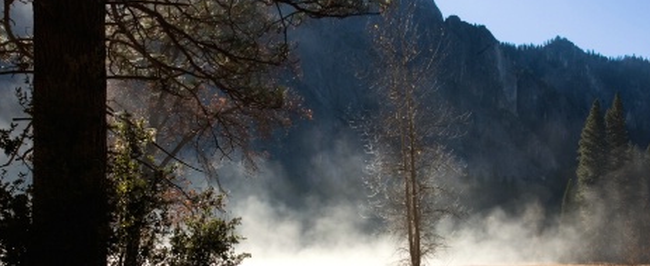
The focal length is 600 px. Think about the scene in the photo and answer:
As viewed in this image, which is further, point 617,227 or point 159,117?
point 617,227

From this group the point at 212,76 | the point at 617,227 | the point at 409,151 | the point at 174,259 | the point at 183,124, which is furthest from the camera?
the point at 617,227

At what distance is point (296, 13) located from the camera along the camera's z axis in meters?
6.05

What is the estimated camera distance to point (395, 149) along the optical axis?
58.5 feet

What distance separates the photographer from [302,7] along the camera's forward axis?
594 cm

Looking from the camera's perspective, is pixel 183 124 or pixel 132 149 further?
pixel 183 124

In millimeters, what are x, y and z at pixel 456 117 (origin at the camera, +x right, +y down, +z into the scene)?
(3946, -461, 17495)

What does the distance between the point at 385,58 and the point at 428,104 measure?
8.80ft

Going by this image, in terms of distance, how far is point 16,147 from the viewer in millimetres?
4231

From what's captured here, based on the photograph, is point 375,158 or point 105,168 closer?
point 105,168

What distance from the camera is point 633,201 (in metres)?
57.7

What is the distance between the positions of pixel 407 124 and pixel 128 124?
13126 millimetres

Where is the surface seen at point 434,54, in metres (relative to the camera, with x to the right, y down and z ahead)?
(3.25, -2.32, 17.46)

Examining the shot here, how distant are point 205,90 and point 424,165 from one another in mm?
7032

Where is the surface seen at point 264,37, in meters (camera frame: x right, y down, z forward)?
(-1.31, -2.11, 13.52)

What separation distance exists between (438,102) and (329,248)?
4975cm

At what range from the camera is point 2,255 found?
3858mm

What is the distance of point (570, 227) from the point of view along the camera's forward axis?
6579cm

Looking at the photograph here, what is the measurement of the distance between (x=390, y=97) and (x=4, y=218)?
14.0 meters

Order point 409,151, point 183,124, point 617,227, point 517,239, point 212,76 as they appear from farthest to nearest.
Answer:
point 517,239 > point 617,227 > point 409,151 > point 183,124 > point 212,76

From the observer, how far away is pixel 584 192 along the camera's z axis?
198ft

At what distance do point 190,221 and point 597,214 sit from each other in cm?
6279

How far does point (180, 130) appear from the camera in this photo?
12602 millimetres
